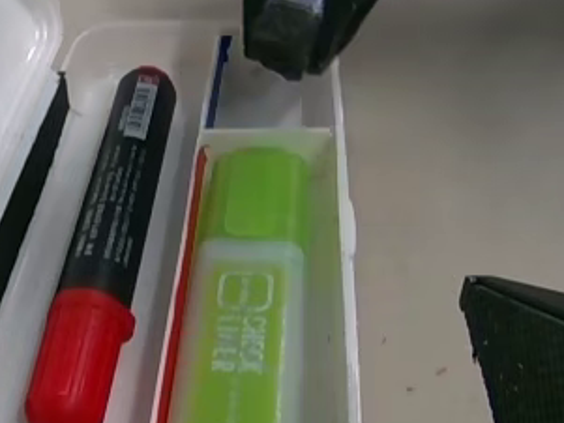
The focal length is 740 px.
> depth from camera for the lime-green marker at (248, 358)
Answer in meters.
The lime-green marker at (248, 358) lies at roughly 0.149m from the camera.
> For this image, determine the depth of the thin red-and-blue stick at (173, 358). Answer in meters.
From where the picture was taken, the thin red-and-blue stick at (173, 358) is about 0.157m away.
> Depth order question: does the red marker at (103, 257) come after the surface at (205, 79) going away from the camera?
nope
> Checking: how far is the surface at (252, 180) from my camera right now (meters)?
The camera sees the surface at (252, 180) at a depth of 0.187m.
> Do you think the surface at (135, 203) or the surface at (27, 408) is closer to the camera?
Between the surface at (135, 203) and the surface at (27, 408), the one closer to the camera is the surface at (27, 408).
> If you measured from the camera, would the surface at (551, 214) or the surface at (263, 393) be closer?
Of the surface at (551, 214) and the surface at (263, 393), nearest the camera position is the surface at (263, 393).
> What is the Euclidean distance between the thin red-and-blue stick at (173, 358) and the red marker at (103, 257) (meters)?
The Euclidean distance from the thin red-and-blue stick at (173, 358) to the red marker at (103, 257) measures 0.031m.
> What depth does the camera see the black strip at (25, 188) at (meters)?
The black strip at (25, 188) is at a depth of 0.200m.
